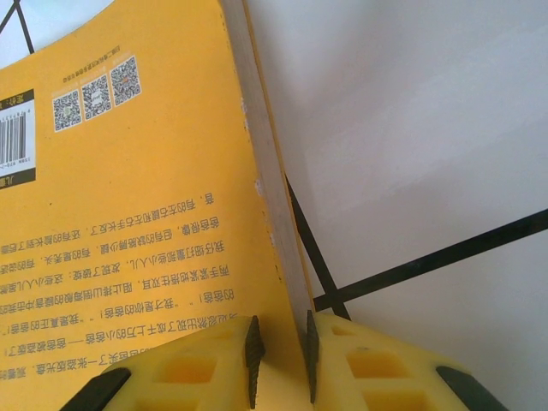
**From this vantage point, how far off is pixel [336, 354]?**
Approx. 6.8 centimetres

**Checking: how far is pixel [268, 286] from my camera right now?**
Approx. 9.2 centimetres

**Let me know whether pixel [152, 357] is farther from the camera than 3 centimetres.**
Yes

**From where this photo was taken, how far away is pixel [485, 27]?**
Approx. 7.7 centimetres

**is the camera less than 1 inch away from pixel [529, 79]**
No

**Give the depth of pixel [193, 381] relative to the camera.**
Approx. 7.0 centimetres

